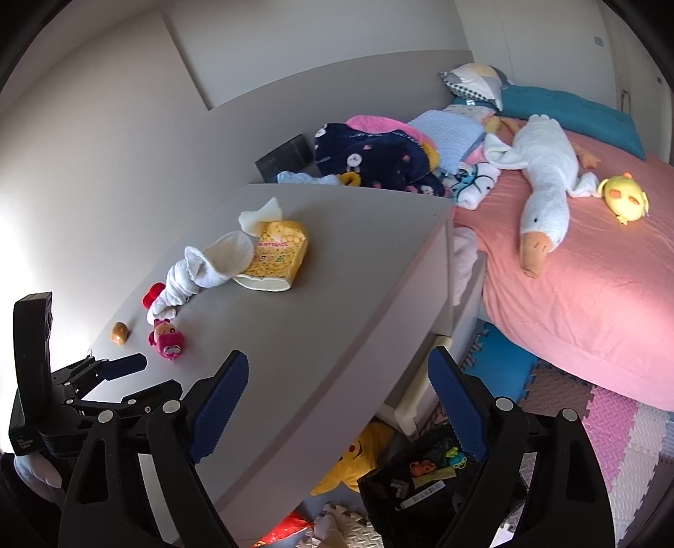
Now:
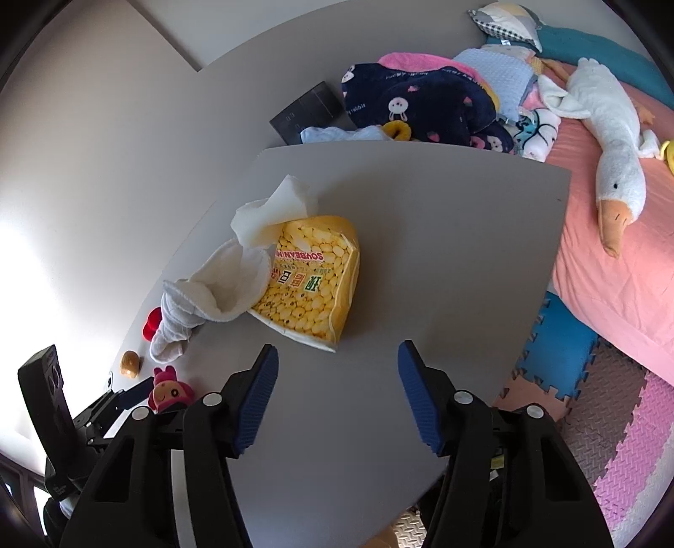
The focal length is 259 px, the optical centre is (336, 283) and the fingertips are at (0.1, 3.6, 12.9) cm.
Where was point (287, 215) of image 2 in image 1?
[271, 217]
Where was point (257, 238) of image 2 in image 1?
[252, 228]
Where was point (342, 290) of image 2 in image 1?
[296, 257]
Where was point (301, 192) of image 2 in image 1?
[280, 206]
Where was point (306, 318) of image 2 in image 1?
[275, 272]
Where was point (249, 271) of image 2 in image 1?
[239, 254]
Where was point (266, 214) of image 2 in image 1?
[259, 215]
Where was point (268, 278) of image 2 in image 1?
[251, 259]
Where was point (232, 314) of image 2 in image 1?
[225, 277]
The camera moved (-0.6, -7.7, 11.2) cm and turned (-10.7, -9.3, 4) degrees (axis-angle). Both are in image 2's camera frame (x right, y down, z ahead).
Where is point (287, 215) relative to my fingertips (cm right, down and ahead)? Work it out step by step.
Match in image 1: (271, 217)
Lens distortion: small
Without the rotation = (271, 217) rotated by (10.7, 9.3, -4) degrees = (305, 169)
Parallax in y = 169 - 215 = -46 px
Pixels from centre = 169 - 283 = -114 px
Depth = (focal length * move down - pixels from centre * move ahead) / parallax = (259 * (-7.7) - (-114) * 11.2) / (-46) = (-1994.3 - (-1276.8)) / (-46) = -717.5 / (-46) = 15.6 cm
Right of the camera ≈ -3.0 cm
Down from the camera ≈ -4.3 cm
From the fingertips = (right, down, depth) - fingertips = (-3.0, -4.3, 15.6) - (0.1, 3.6, 12.9) = (-3.1, -7.9, 2.7) cm
Is that point where the fingertips would close? no
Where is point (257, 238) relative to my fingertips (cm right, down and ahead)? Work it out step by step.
Match in image 1: (252, 228)
Lens distortion: small
Without the rotation = (252, 228) rotated by (10.7, 9.3, -4) degrees = (288, 183)
Parallax in y = 183 - 238 = -55 px
Pixels from centre = 183 - 283 = -100 px
Depth = (focal length * move down - pixels from centre * move ahead) / parallax = (259 * (-7.7) - (-100) * 11.2) / (-55) = (-1994.3 - (-1120)) / (-55) = -874.3 / (-55) = 15.9 cm
Right of the camera ≈ -5.1 cm
Down from the camera ≈ -2.9 cm
From the fingertips = (right, down, depth) - fingertips = (-5.1, -2.9, 15.9) - (0.1, 3.6, 12.9) = (-5.2, -6.5, 3.0) cm
Is that point where the fingertips would close? no
